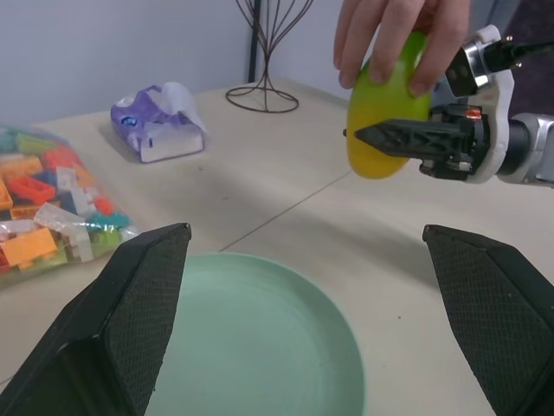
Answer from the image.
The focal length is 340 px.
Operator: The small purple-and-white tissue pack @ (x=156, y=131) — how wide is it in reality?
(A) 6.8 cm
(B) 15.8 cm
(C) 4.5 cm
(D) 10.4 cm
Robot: D
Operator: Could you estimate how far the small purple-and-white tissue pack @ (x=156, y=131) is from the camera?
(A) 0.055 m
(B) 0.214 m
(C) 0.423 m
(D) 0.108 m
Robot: C
